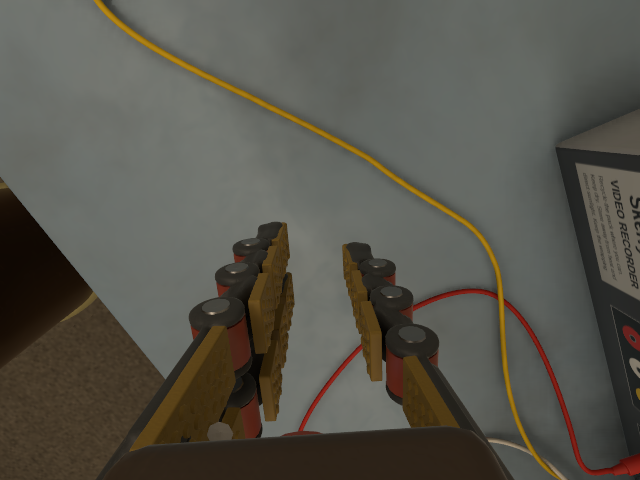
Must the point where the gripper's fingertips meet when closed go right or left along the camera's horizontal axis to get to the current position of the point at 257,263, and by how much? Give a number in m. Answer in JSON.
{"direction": "left", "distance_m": 0.021}

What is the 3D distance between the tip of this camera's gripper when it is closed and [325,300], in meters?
0.138

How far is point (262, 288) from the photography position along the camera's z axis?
0.114 m

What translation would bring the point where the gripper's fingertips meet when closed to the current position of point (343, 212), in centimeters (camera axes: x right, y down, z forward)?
(1.9, -3.8, 11.3)

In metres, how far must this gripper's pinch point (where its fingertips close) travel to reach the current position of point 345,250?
0.020

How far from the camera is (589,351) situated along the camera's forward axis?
32.2 cm

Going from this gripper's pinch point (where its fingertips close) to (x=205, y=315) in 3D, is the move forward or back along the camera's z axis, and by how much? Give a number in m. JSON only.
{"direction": "back", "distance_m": 0.069}

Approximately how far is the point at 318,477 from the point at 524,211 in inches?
11.89

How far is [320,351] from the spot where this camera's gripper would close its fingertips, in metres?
0.166

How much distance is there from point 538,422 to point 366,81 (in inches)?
13.10

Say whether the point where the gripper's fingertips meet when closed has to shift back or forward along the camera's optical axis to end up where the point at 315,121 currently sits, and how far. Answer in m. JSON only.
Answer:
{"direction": "forward", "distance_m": 0.093}

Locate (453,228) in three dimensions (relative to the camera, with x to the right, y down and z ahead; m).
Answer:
(0.102, -0.009, 0.287)

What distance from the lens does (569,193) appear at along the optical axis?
0.273 metres

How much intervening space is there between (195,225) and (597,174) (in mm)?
272

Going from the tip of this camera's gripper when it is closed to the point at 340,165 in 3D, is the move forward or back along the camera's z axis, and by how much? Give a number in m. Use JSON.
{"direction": "forward", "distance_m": 0.103}

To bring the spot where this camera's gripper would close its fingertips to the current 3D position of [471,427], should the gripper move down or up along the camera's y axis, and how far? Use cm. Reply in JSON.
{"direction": "down", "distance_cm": 2.0}

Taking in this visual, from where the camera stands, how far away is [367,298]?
136mm

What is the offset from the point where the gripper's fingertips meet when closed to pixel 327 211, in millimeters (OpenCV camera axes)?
(7, -39, 112)

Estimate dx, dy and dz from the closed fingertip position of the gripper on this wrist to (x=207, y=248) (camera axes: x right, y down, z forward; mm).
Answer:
(-84, -11, 119)

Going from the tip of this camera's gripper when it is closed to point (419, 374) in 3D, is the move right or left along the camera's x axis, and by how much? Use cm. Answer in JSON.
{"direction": "right", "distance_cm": 2.6}
